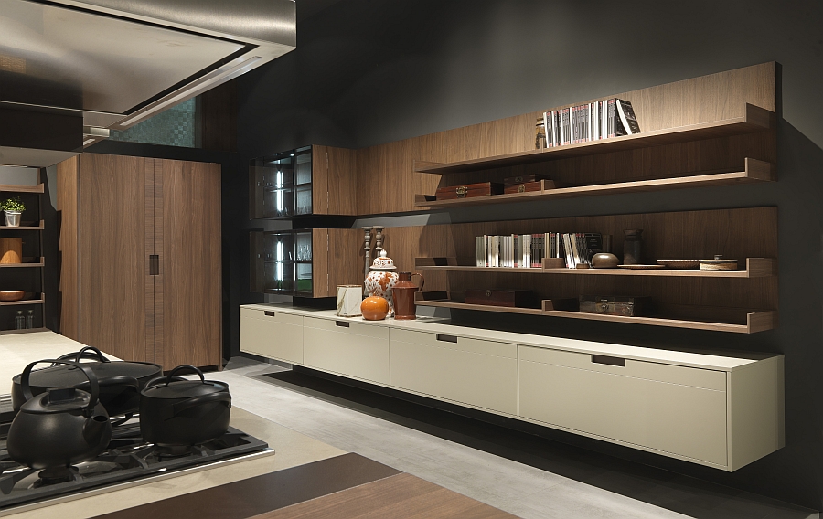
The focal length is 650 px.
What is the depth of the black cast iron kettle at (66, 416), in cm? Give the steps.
Opposite edges: (48, 358), (48, 474)
Real size ≈ 20.2 cm
Size in pixels = 474 - 358 = 116 px
Depth = focal length · real size / size in pixels = 650 · 20.2 / 116 = 113.2 cm
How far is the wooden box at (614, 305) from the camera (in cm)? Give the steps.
Opposite edges: (579, 304), (649, 307)
Real size ≈ 37.2 cm
Size in pixels = √((649 - 579)² + (307 - 304)²) = 70 px
Depth = focal length · real size / size in pixels = 650 · 37.2 / 70 = 345.4 cm
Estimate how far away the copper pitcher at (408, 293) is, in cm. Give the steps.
Opposite edges: (411, 272), (399, 319)
Real size ≈ 35.0 cm
Size in pixels = √((411 - 399)² + (319 - 272)²) = 49 px
Depth = focal length · real size / size in pixels = 650 · 35.0 / 49 = 464.3 cm
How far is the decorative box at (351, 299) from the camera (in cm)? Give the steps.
Opposite edges: (349, 285), (349, 317)
Real size ≈ 24.4 cm
Size in pixels = 317 - 285 = 32 px
Depth = focal length · real size / size in pixels = 650 · 24.4 / 32 = 495.6 cm
